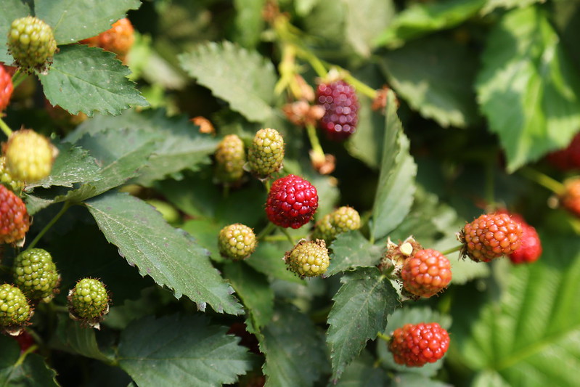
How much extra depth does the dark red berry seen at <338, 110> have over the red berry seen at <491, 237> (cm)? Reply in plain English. The dark red berry seen at <338, 110> sits 8.7 cm further back.
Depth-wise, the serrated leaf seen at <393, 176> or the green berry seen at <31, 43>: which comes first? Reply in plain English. It's the green berry.
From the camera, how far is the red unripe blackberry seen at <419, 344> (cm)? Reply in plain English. Approximately 26.0 cm.
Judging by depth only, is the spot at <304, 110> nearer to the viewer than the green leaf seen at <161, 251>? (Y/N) N
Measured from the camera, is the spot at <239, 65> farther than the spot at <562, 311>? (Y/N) N
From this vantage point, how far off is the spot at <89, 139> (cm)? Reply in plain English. Maybe 27.4 cm.
